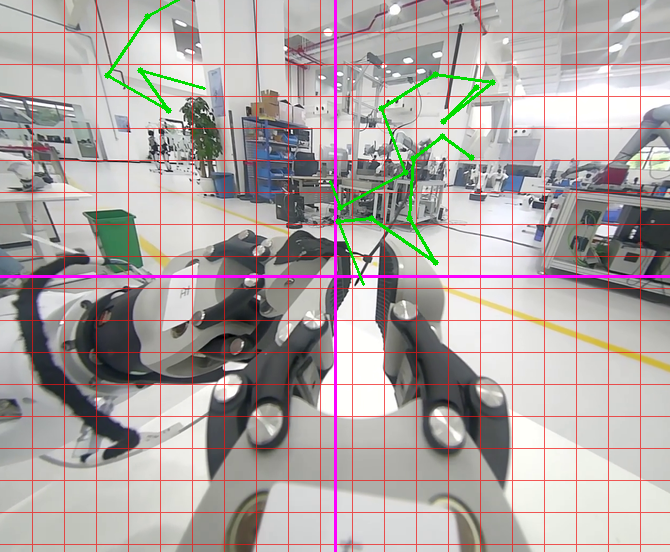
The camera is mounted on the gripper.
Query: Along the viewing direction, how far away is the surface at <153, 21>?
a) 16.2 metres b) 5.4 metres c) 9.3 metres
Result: b
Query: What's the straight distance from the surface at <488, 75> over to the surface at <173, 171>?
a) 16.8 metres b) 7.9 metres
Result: b
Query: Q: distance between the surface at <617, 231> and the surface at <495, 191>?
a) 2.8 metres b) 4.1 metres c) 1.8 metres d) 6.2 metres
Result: b
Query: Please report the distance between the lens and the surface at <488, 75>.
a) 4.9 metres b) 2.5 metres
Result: a
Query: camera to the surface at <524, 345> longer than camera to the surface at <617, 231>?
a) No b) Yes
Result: a
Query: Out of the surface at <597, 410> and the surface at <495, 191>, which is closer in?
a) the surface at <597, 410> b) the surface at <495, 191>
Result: a
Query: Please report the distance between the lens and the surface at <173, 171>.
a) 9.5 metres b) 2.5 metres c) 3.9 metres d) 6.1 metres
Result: d
